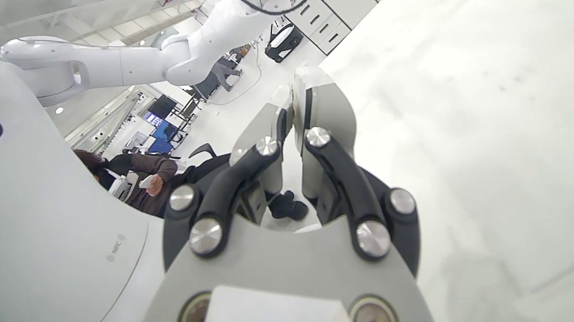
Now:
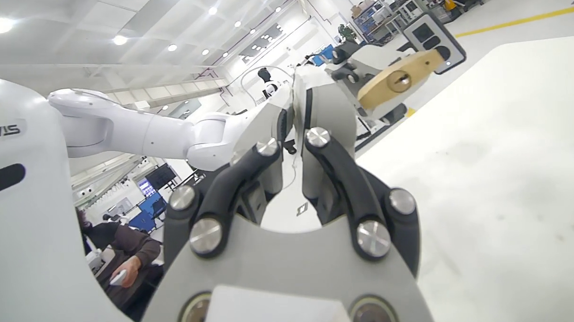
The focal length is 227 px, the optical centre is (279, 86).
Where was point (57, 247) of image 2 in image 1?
[64, 181]
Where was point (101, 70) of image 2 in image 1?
[58, 18]
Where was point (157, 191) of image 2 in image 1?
[164, 119]
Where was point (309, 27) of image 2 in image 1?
out of view
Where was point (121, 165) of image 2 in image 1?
[120, 105]
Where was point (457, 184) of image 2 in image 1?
[416, 56]
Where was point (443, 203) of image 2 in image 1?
[401, 75]
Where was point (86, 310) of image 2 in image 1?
[111, 221]
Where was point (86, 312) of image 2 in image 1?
[111, 223]
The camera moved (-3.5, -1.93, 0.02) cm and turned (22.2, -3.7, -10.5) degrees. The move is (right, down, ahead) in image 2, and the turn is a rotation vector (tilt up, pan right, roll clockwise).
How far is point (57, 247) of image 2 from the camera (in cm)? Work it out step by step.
Match in image 1: (64, 181)
Lens distortion: too large to triangulate
Depth ≈ 26.2 cm
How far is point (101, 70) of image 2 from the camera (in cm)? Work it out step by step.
Match in image 1: (58, 18)
Lens distortion: too large to triangulate
Depth ≈ 449.0 cm
